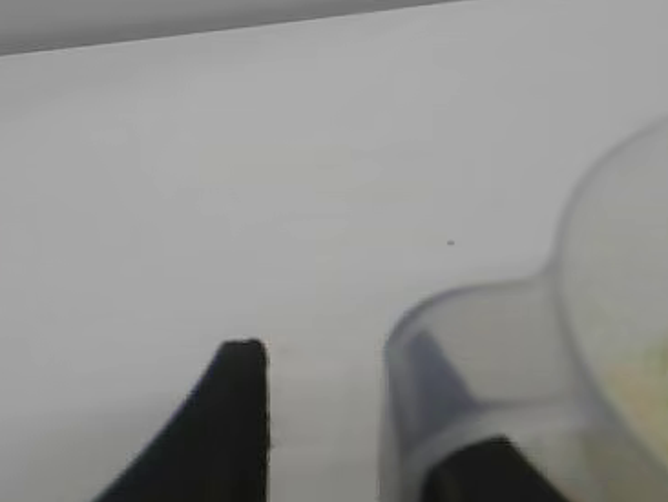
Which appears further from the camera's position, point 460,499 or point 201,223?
point 201,223

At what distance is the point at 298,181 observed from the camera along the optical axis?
0.792 ft

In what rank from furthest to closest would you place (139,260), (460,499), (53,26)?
(53,26), (139,260), (460,499)

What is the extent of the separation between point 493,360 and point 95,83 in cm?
15.8

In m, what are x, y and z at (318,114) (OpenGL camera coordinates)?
(-0.004, 0.039, -0.264)

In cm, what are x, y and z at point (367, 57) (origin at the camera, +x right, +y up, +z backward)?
(1.0, 5.9, -28.5)

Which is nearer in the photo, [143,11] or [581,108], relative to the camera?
[581,108]

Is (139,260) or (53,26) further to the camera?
(53,26)

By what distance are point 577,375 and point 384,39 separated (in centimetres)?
15.0

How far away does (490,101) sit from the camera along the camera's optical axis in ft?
0.869

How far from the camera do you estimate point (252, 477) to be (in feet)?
0.343

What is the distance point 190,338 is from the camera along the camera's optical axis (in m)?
0.203

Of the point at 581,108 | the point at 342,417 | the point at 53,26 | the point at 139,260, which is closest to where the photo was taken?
the point at 342,417

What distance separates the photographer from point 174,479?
0.286 feet

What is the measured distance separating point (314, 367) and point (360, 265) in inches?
1.25

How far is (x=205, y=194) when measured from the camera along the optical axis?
0.239 meters

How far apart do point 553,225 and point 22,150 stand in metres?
0.142

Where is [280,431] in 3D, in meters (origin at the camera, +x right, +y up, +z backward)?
(-0.010, -0.035, -0.184)

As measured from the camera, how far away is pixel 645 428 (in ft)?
0.535

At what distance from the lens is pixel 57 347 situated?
7.96 inches

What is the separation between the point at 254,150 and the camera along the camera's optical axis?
0.252 metres

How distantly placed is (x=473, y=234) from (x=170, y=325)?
74 mm

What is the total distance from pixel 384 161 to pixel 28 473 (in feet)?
0.382
